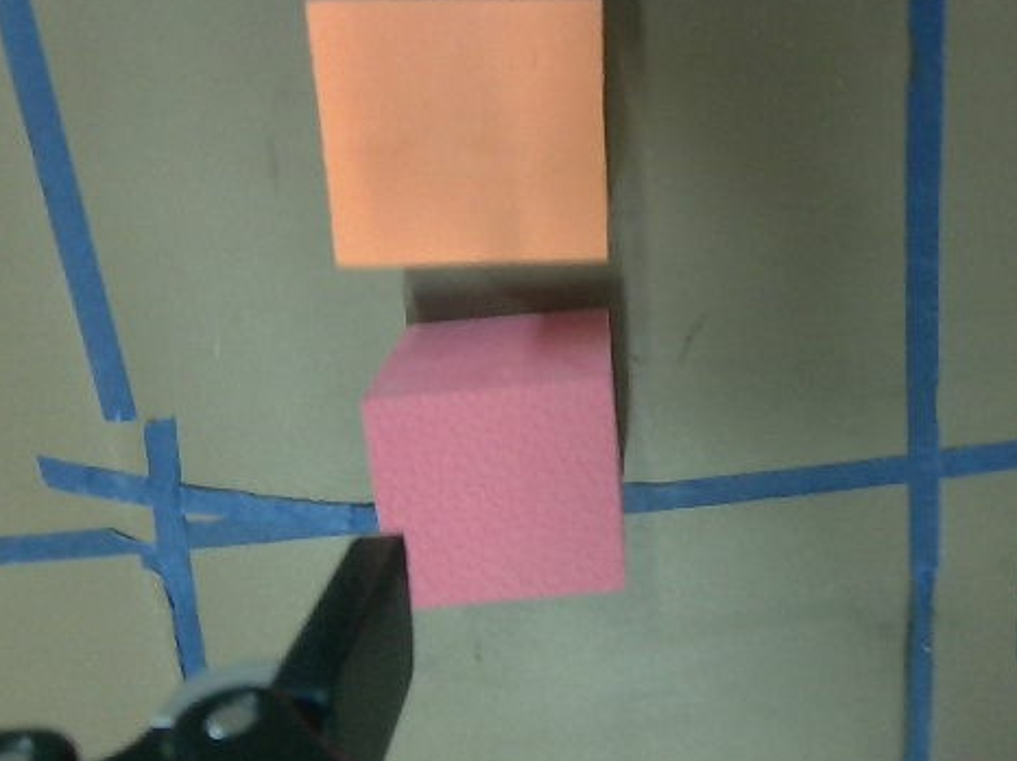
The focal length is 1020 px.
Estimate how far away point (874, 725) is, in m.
0.352
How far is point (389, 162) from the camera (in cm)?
22.1
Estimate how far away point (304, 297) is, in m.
0.291
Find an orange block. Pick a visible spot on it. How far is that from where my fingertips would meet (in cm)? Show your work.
Where the fingertips would meet: at (715, 545), depth ≈ 15.9 cm
Orange block: at (461, 103), depth ≈ 21.7 cm
Forward = object depth - fingertip depth = 21.7 - 15.9 = 5.8 cm
Right of the fingertips ≈ -5.0 cm
Down from the fingertips ≈ -8.0 cm
Distance = √(forward² + right² + down²) = √(5.8² + (-5.0)² + (-8.0)²) = 11.1 cm
